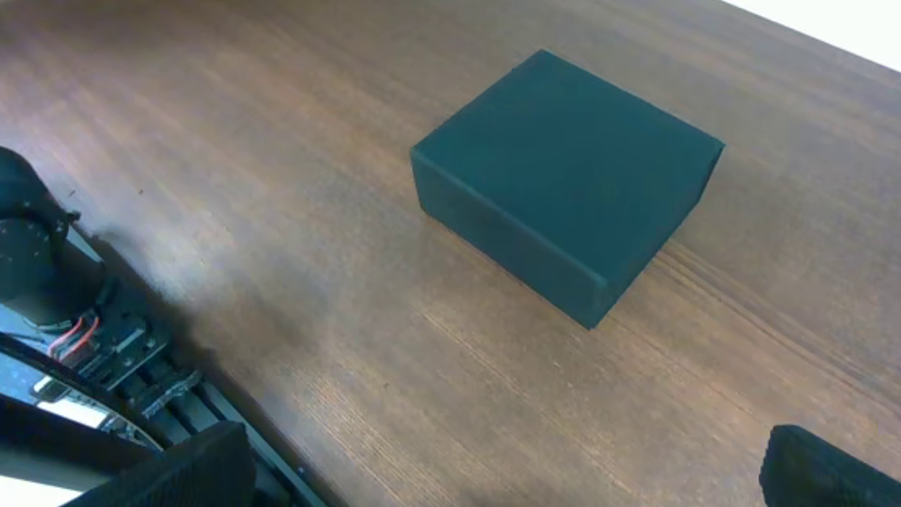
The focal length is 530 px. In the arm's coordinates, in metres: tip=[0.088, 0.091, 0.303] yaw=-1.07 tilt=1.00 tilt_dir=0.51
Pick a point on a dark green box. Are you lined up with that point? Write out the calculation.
Dark green box: at (564, 170)
Going straight down, the gripper lands: below the image
Gap right in the image ≈ 0.044 m
Gap up in the image ≈ 0.274 m
Image right, in the arm's axes = (cos(yaw), sin(yaw)) = (cos(-1.07), sin(-1.07)) = (0.480, -0.877)
Image up, in the arm's axes = (-sin(yaw), cos(yaw)) = (0.877, 0.480)
Move = gap right * image right + gap up * image up = 0.044 * (0.480, -0.877) + 0.274 * (0.877, 0.480) = (0.261, 0.093) m
Target = tip + move = (0.088, 0.091) + (0.261, 0.093) = (0.349, 0.184) m
Length of the move = sqrt(0.261^2 + 0.093^2) = 0.277 m
Lined up (within 0.02 m)? 0.277 >= 0.02, so no
